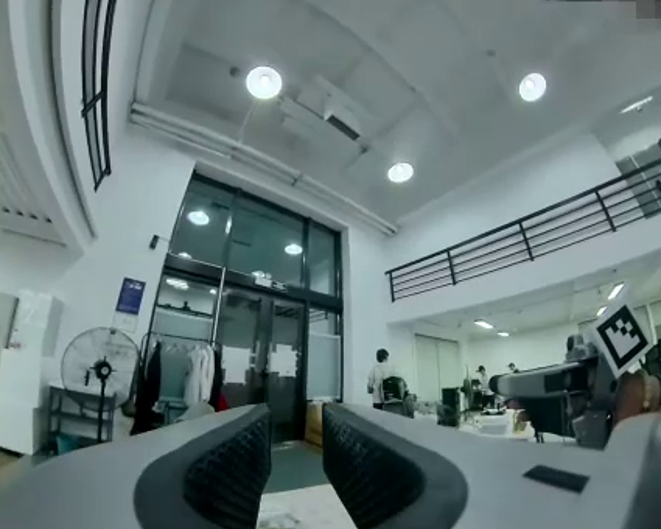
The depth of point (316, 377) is 410.4 cm.
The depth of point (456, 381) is 697.0 cm.
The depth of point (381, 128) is 476.3 cm.
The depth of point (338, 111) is 348.2 cm.
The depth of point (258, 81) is 297.5 cm.
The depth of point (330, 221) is 542.2 cm.
